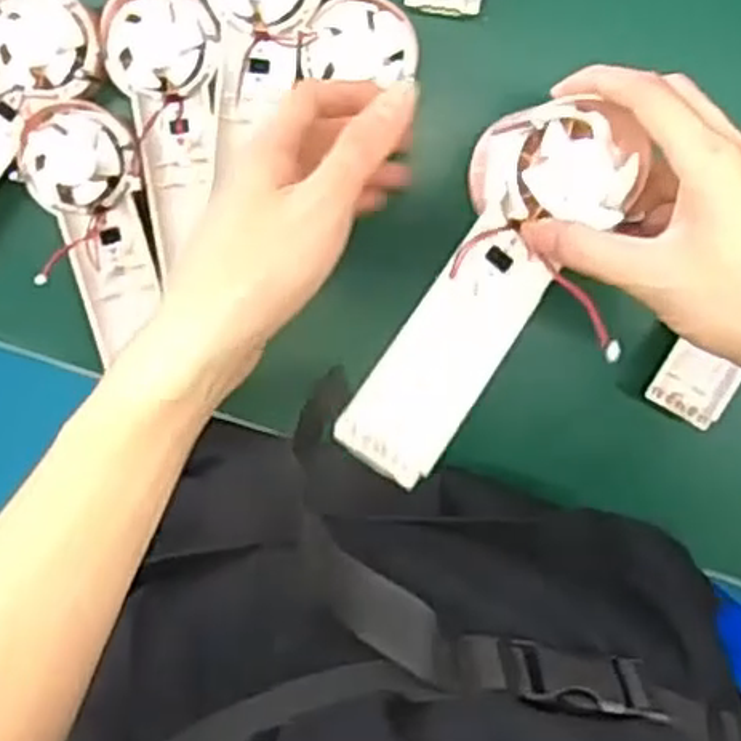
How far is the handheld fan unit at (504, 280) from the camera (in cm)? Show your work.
Edge pixels: (609, 105), (344, 448)
Physical size ≈ 18.0 cm
Apparent size = √((609 - 344)² + (448 - 105)²) = 433 px
Focal length ≈ 980 px
Distance from the camera = focal length · physical size / apparent size = 980 · 18.0 / 433 = 40.7 cm
